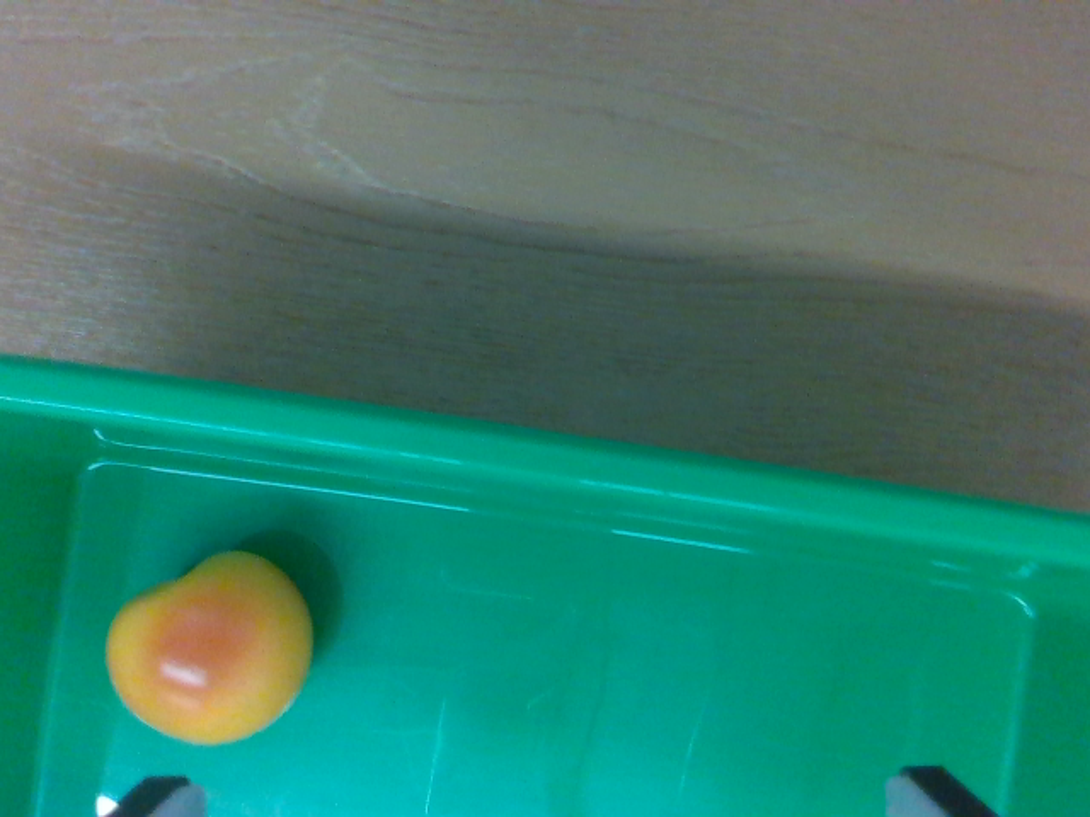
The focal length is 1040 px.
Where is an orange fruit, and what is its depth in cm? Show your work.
Location: (208, 649)
Endpoints: (175, 580), (256, 732)
Span in the image = sqrt((256 - 175)^2 + (732 - 580)^2) = 172 px
Real span: about 5.4 cm
Distance from the camera = focal length * real span / span in the image = 1040 * 5.4 / 172 = 32.7 cm
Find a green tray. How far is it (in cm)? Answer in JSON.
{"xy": [562, 480], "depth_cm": 24.3}
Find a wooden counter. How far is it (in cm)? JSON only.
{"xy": [545, 206], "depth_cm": 37.5}
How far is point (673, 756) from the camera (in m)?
0.372
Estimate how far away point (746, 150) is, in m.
0.375
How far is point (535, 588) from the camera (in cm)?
37.2
